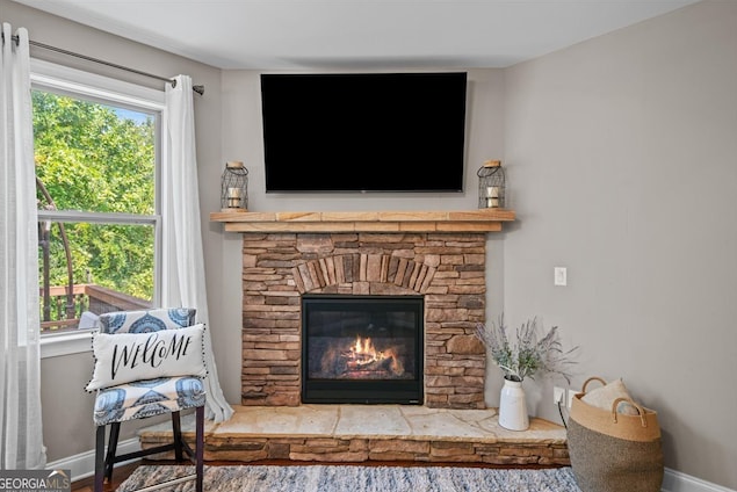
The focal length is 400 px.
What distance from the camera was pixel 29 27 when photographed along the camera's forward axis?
209 cm

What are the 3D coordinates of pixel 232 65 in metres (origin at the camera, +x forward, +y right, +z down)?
(2.75, -0.93, -1.24)

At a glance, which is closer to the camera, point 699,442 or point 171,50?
point 699,442

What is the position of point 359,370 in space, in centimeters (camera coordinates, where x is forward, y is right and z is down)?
(285, -7, 89)

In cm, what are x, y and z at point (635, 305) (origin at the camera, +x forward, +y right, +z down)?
(224, 149, 33)

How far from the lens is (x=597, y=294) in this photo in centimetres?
238

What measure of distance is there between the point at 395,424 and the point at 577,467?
100 centimetres

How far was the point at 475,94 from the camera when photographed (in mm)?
2778

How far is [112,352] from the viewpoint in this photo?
6.31ft

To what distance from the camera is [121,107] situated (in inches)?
97.9

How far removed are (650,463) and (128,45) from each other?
363 cm

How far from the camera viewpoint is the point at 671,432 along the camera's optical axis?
210 cm

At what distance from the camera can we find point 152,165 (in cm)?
262

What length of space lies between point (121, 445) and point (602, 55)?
3.67 m

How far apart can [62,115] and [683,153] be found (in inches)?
134

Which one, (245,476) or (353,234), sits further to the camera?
(353,234)

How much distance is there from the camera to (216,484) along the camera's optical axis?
2110mm

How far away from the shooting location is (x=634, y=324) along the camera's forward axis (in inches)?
88.2

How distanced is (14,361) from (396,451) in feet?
6.61

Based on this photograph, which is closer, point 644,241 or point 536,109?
point 644,241

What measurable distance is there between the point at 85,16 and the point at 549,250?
3.03 m
